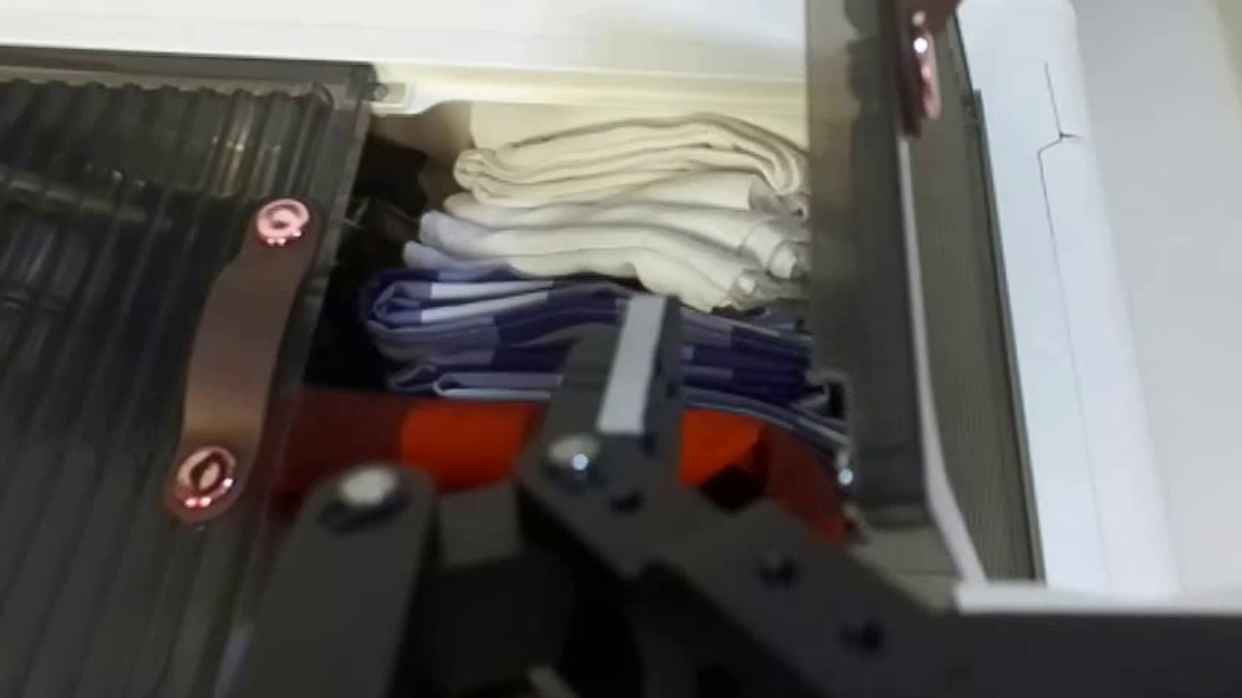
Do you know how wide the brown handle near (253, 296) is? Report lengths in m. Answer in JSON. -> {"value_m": 0.021}
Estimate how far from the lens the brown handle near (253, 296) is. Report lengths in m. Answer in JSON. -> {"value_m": 0.298}
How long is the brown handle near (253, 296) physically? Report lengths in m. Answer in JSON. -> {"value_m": 0.092}
